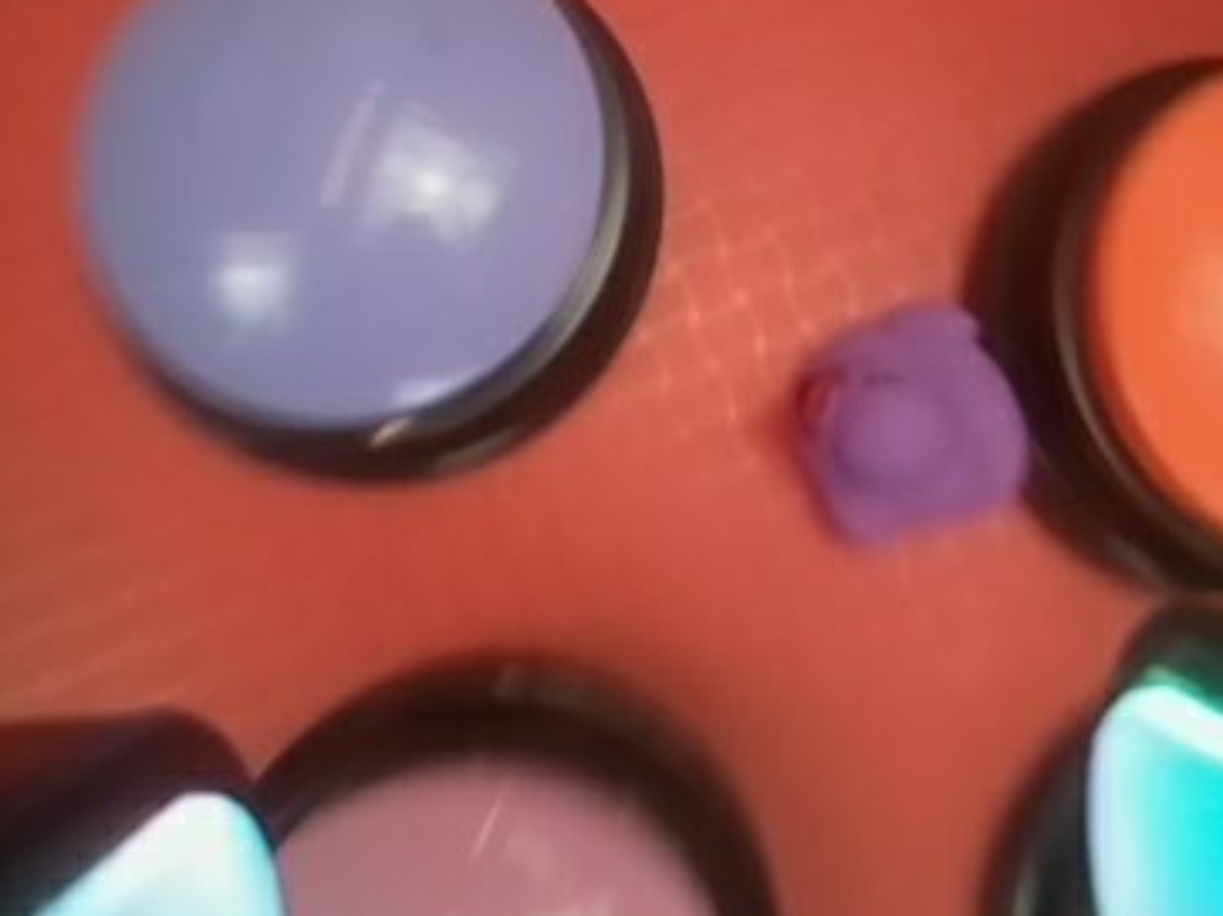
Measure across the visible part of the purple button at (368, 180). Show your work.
Physical span ~ 7.3 cm
Opposite edges: (82, 180), (630, 180)
Apparent span = 630 - 82 = 548 px
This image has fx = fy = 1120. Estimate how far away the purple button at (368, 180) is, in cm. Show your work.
Depth = focal length * physical span / apparent span = 1120 * 7.3 / 548 = 14.9 cm
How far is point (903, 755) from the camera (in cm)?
17.7
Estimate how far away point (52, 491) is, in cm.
17.1
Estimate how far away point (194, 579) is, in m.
0.172
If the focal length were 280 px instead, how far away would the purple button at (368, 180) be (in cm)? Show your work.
Depth = focal length * physical span / apparent span = 280 * 7.3 / 548 = 3.7 cm
